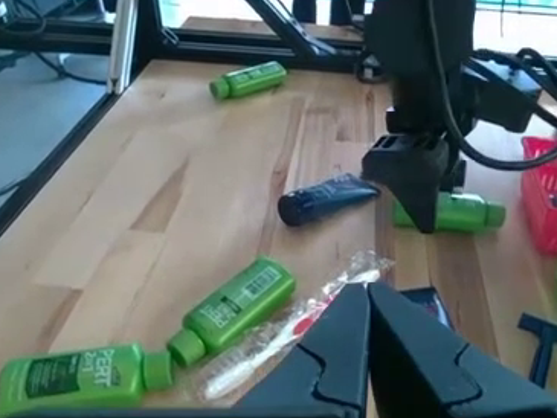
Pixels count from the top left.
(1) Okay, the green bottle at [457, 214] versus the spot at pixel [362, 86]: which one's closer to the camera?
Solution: The green bottle at [457, 214]
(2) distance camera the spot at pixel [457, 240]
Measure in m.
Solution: About 0.421 metres
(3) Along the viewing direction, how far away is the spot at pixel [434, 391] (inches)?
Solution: About 2.3 inches
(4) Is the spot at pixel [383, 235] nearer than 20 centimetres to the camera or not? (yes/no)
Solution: No
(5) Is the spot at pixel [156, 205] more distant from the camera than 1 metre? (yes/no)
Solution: No
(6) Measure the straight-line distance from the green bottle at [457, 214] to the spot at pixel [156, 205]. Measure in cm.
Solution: About 27.0 centimetres
